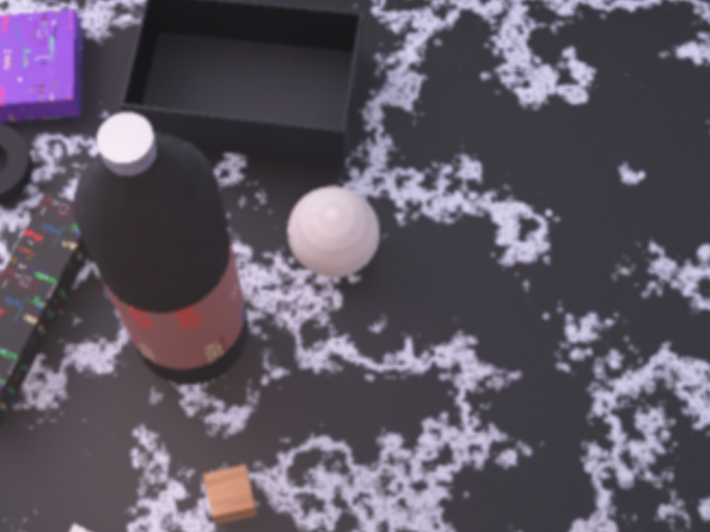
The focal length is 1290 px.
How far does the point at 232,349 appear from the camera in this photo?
3.059 feet

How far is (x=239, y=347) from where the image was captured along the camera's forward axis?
3.102 ft

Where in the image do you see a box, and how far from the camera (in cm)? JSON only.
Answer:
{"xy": [35, 65], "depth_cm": 102.2}

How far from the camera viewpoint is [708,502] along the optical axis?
0.927 m

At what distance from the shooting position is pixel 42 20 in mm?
1038

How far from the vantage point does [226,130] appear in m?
0.988

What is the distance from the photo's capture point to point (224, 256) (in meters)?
0.803
